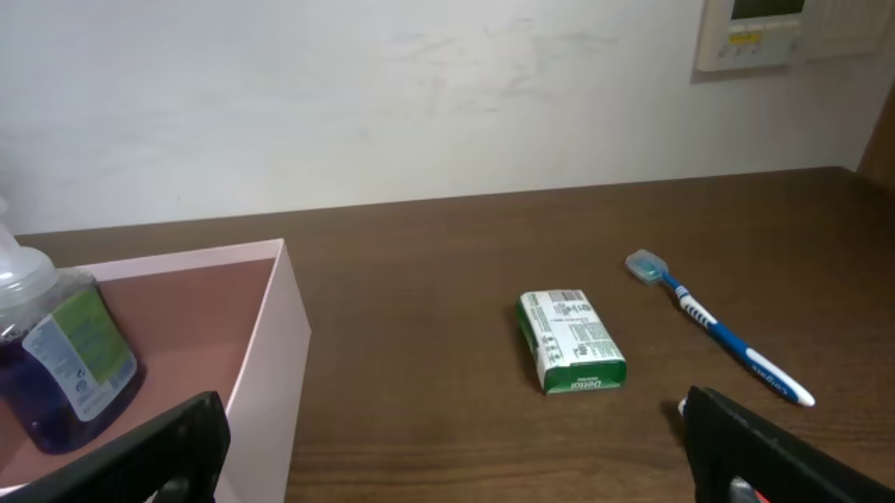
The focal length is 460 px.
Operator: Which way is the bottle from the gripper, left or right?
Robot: left
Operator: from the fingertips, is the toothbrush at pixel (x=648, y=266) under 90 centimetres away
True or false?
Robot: true
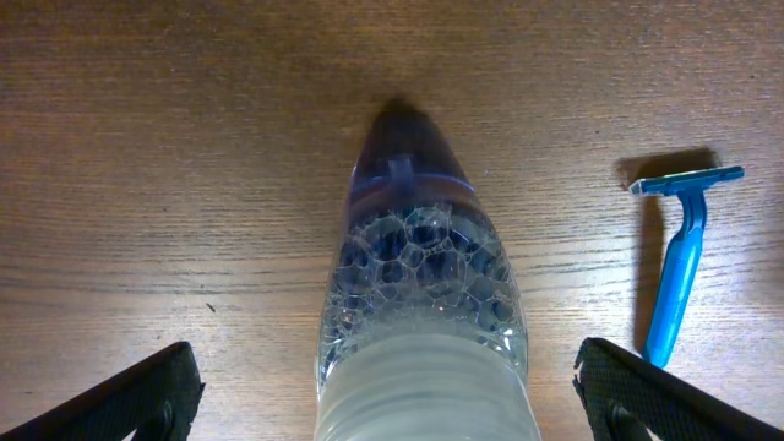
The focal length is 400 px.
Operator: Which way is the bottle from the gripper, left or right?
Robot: right
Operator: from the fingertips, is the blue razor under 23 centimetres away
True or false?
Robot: true
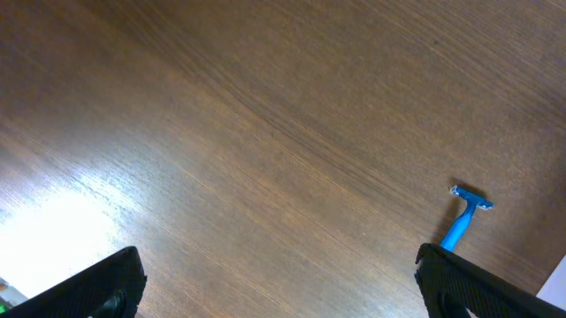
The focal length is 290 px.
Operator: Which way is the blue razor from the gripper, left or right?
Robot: right
